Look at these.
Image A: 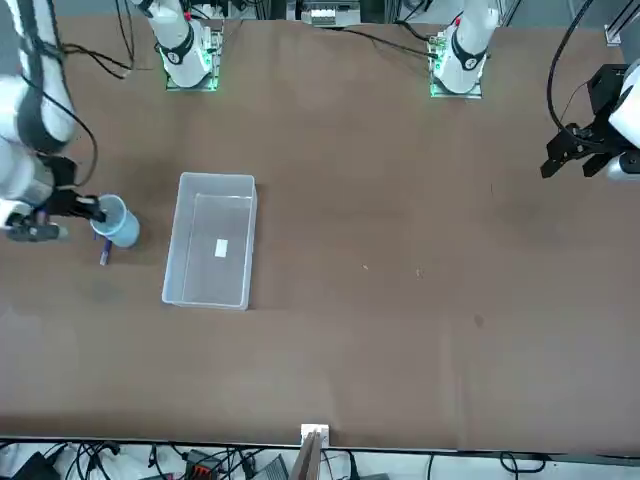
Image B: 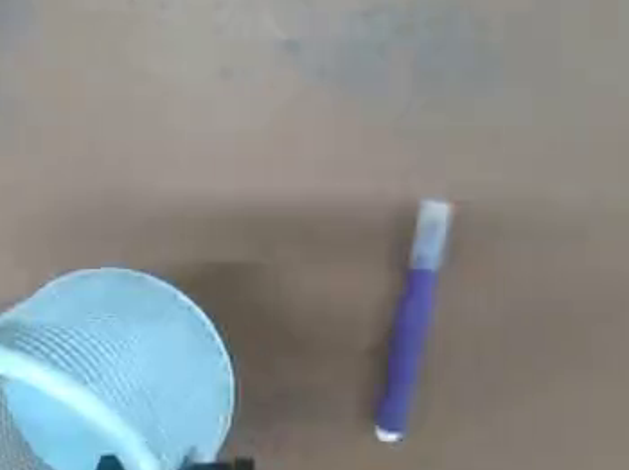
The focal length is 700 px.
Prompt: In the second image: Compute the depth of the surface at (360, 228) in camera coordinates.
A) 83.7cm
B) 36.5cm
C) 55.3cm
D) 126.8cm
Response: B)

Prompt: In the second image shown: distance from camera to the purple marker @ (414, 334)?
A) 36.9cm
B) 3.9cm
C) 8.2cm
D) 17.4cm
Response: A)

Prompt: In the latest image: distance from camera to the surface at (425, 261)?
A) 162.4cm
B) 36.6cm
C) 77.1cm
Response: B)

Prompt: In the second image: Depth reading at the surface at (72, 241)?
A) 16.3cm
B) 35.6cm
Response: B)

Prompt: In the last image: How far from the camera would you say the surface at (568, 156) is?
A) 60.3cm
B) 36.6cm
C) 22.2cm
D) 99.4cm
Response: B)

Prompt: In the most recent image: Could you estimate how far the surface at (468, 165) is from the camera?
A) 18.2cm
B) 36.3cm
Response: B)

